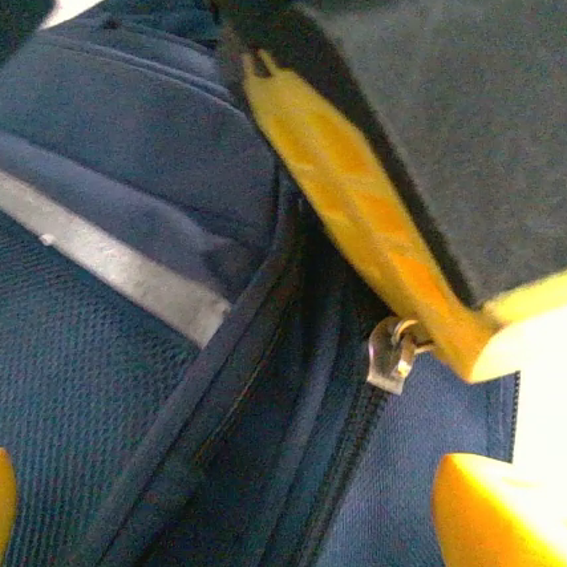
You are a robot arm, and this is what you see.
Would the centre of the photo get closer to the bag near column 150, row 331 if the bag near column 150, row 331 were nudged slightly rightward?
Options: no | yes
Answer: yes
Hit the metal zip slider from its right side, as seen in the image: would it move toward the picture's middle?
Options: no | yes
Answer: yes
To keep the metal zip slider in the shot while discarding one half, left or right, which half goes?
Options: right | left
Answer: left
